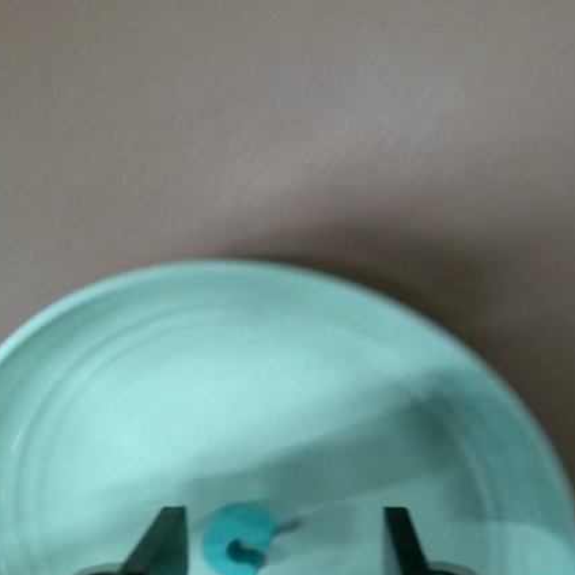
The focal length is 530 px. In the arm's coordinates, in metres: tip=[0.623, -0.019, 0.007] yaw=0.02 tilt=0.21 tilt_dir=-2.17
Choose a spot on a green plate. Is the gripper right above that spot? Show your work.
Green plate: at (201, 386)
Where the gripper would land: (285, 523)
Gap right in the image ≈ -0.024 m
Gap up in the image ≈ 0.046 m
Image right, in the arm's axes = (cos(yaw), sin(yaw)) = (cos(0.02), sin(0.02)) = (1.000, 0.020)
Image up, in the arm's axes = (-sin(yaw), cos(yaw)) = (-0.020, 1.000)
Move = gap right · image right + gap up · image up = -0.024 · (1.000, 0.020) + 0.046 · (-0.020, 1.000) = (-0.025, 0.046) m
Target = tip + move = (0.623, -0.019) + (-0.025, 0.046) = (0.598, 0.027) m
Length of the move = √((-0.025)² + 0.046²) = 0.052 m
Lined up (within 0.02 m)? 0.052 ≥ 0.02, so no
